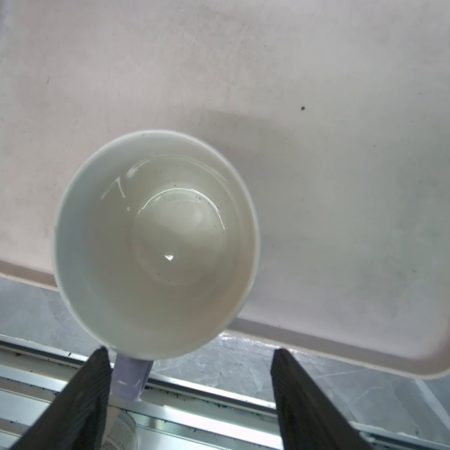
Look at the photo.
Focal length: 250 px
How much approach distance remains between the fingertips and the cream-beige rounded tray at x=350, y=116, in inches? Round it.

approx. 5 inches

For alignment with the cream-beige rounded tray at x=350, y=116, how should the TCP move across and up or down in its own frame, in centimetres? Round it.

right 11 centimetres, then up 7 centimetres

